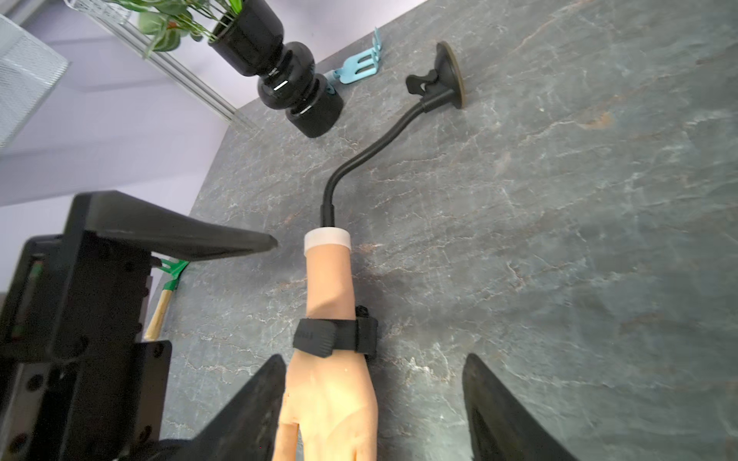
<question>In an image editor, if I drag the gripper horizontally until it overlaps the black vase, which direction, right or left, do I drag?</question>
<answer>left</answer>
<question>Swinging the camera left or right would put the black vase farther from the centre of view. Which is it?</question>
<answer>right</answer>
